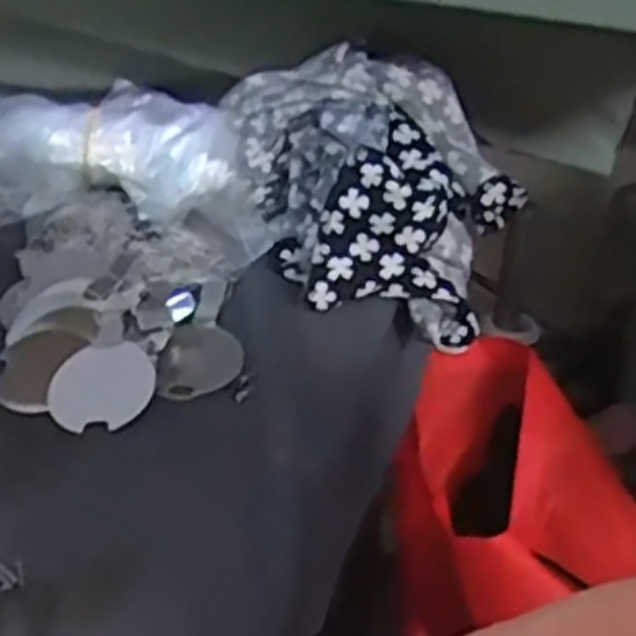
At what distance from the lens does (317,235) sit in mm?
599

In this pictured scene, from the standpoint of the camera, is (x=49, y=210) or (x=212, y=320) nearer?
(x=212, y=320)

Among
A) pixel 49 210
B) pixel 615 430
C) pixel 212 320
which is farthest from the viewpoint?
pixel 615 430

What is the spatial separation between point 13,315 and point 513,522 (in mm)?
466

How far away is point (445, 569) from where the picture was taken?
81.8 centimetres

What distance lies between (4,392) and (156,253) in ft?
0.45

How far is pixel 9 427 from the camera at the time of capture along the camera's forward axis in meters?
0.50

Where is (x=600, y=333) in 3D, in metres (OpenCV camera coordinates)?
(0.316, 0.017, 1.096)

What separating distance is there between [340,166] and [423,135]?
2.60 inches

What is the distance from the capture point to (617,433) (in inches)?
40.87

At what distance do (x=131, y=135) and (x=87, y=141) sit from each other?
0.03 metres

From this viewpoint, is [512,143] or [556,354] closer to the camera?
[512,143]

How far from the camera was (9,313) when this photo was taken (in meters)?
0.57

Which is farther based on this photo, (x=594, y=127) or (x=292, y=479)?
(x=594, y=127)

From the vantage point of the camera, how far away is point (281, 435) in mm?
500

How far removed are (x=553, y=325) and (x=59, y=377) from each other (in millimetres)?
701

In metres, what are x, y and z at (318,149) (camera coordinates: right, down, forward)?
(0.001, -0.105, 0.621)

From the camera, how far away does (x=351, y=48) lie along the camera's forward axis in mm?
651

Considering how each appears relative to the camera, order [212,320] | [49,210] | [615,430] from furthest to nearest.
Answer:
[615,430]
[49,210]
[212,320]

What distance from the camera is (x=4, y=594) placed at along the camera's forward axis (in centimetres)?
41.2

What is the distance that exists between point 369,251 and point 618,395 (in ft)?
2.29

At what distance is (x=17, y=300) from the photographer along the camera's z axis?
0.57 metres

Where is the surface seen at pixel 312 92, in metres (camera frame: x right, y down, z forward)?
(-0.004, -0.148, 0.652)
